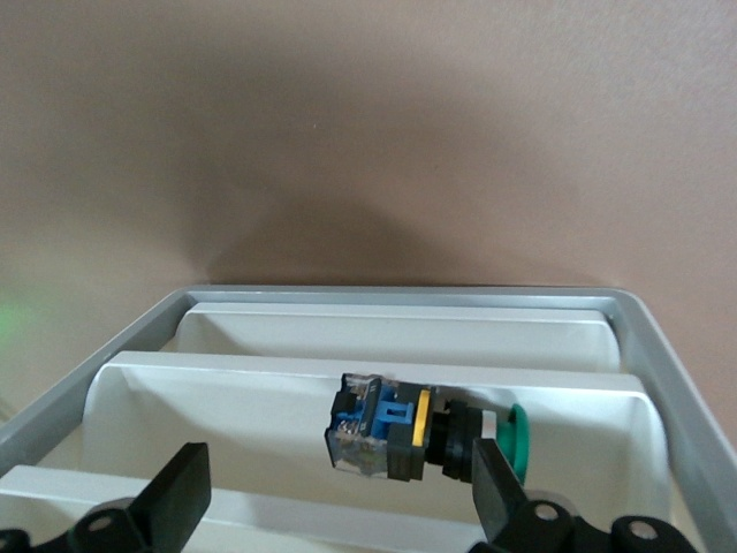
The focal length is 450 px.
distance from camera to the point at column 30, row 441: 19 cm
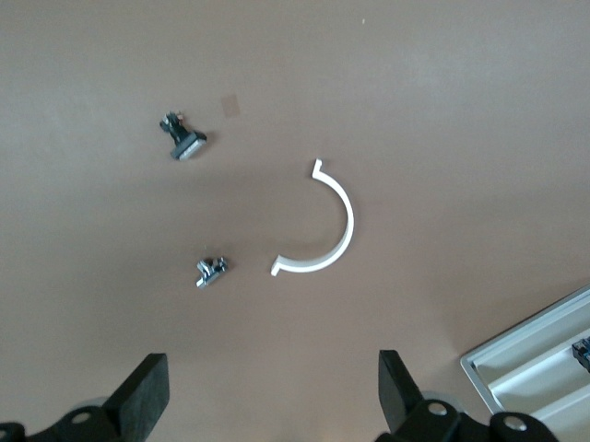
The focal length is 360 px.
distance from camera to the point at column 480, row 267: 57 cm
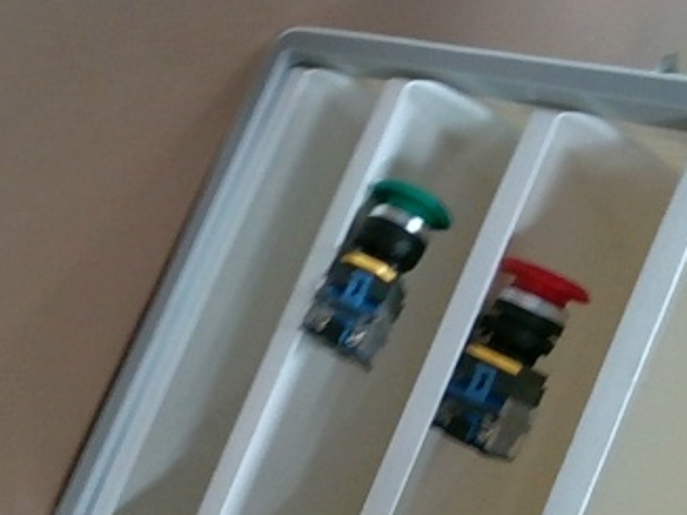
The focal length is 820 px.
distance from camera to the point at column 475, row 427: 32 cm
